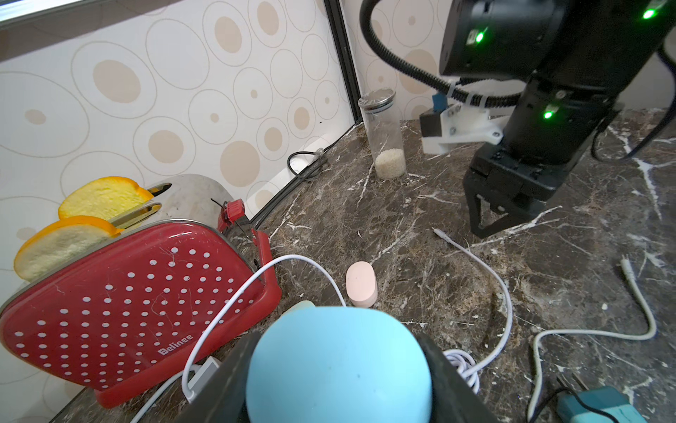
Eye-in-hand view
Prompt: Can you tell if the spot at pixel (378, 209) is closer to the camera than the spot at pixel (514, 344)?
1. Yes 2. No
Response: 2.

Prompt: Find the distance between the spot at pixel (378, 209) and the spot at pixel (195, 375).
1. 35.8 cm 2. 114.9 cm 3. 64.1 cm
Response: 1.

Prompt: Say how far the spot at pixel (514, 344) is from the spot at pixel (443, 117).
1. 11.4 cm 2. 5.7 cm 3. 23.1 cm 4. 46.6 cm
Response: 3.

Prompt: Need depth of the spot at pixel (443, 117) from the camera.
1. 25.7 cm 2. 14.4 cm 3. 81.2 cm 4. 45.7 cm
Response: 1.

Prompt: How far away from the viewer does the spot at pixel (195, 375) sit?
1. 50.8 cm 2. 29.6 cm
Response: 2.

